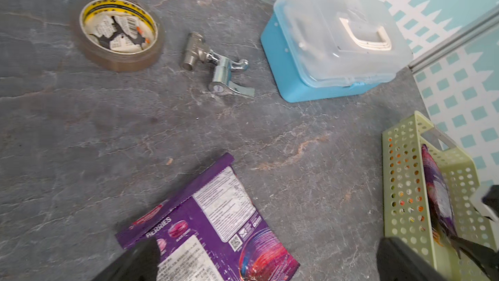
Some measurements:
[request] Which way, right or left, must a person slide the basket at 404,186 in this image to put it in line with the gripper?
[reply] left
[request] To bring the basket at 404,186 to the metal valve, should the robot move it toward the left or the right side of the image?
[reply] left
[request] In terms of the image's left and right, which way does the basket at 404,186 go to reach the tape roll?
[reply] left
